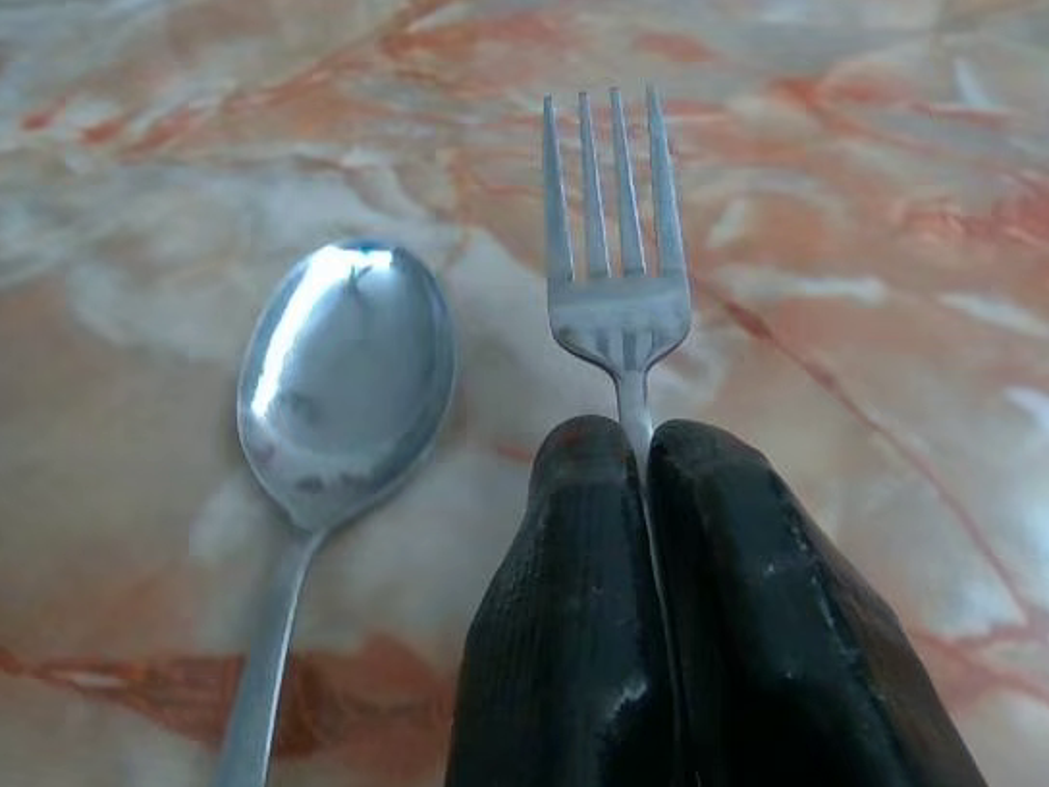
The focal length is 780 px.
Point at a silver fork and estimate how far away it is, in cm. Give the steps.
Location: (621, 323)
Edge pixels: (548, 291), (687, 280)
Apparent span = sqrt((687 - 548)^2 + (291 - 280)^2) = 139 px
Real span ≈ 2.4 cm
Distance = focal length * real span / apparent span = 780 * 2.4 / 139 = 13.5 cm
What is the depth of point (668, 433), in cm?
10.2
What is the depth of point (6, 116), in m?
0.218
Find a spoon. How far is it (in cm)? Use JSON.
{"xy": [348, 380], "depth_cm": 13.0}
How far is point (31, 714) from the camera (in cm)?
10.8
